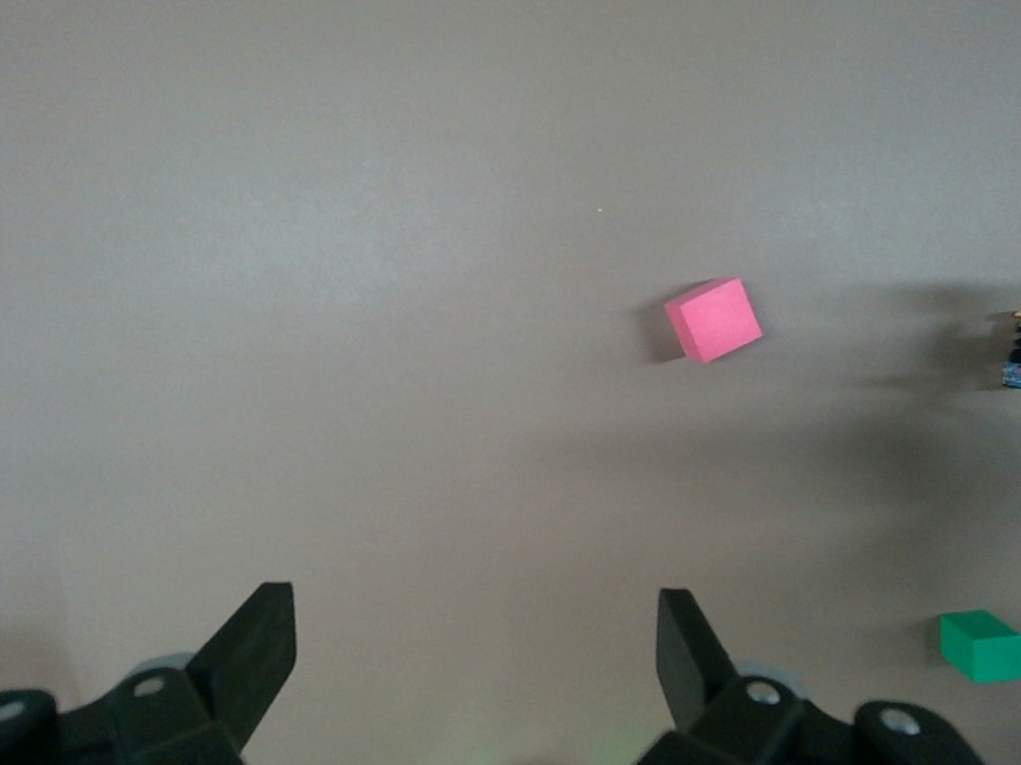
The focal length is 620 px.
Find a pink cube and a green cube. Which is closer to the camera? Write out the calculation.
Pink cube: at (713, 319), depth ~ 56.4 cm
Green cube: at (980, 644), depth ~ 62.9 cm
Depths: 56.4 < 62.9
Closer to the camera: pink cube
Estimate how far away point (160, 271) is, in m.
0.62
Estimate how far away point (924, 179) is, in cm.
59.9
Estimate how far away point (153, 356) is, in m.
0.64
